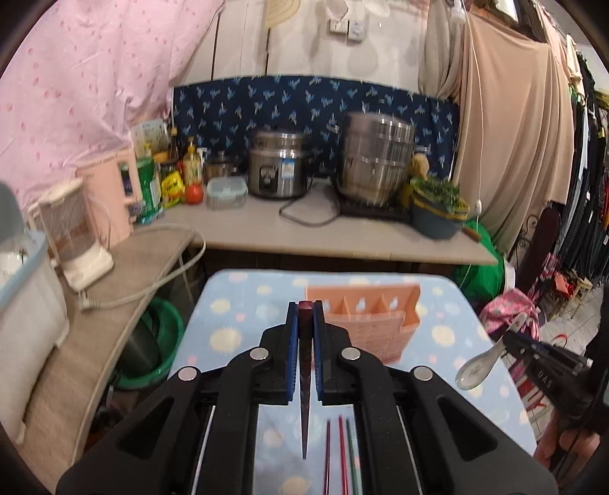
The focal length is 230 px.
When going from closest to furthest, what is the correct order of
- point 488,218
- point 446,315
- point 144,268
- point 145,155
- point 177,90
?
point 144,268, point 446,315, point 145,155, point 177,90, point 488,218

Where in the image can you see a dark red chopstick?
[305, 385]

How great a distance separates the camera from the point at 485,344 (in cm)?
39.4

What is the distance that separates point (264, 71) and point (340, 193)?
29.75 inches

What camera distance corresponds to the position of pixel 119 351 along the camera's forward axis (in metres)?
0.271

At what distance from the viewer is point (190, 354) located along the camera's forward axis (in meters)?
0.362

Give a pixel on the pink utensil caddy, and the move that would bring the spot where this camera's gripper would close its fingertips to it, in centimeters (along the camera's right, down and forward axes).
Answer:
(375, 324), offset (9.7, 7.2, 17.2)

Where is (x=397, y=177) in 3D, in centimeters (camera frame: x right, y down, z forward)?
(32.7, -24.6, 76.1)

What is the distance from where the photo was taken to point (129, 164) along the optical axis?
1.531 ft

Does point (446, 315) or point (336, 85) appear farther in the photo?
point (336, 85)

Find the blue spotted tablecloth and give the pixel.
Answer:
(236, 316)

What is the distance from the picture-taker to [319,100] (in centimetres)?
91.4

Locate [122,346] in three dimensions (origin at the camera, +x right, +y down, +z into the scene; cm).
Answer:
(-31.4, 17.0, 28.3)

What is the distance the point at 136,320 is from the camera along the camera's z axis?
13.22 inches

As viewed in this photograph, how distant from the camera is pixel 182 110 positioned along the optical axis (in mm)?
918

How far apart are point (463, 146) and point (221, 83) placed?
120.0 centimetres

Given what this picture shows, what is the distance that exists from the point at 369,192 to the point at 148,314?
0.827 meters

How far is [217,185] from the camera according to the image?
81.4cm

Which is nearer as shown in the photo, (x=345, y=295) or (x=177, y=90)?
(x=345, y=295)

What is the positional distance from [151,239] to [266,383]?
641 mm
